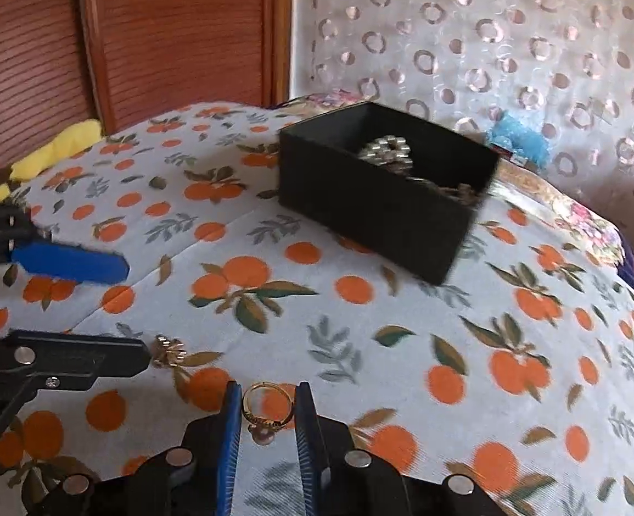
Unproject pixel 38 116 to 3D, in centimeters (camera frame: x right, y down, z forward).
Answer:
(-64.5, -38.7, 56.2)

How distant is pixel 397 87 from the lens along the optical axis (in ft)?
6.074

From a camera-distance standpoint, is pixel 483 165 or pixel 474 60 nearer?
pixel 483 165

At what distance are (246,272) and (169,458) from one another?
0.418 ft

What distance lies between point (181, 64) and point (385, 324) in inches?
40.48

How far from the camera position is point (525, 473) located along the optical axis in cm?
11.2

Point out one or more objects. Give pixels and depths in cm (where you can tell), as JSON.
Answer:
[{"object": "gold ring", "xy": [267, 408]}, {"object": "wooden headboard", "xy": [49, 32]}, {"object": "black open box", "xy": [385, 197], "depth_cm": 18.3}, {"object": "small gold earring", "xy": [167, 351], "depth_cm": 13.9}, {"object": "yellow plush", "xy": [61, 150], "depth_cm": 46.7}]

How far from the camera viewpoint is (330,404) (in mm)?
133

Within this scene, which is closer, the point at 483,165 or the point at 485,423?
the point at 485,423

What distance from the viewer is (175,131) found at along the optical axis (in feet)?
1.135

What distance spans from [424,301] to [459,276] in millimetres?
40

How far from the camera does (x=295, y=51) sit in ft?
6.605

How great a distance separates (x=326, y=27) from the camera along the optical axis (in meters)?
1.815

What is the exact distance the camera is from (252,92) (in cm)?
118.9

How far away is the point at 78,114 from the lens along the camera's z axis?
663 mm

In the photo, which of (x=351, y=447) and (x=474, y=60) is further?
(x=474, y=60)

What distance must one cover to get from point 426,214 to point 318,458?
0.447ft

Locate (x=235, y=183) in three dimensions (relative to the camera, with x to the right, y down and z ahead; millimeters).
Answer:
(-62, -60, 259)
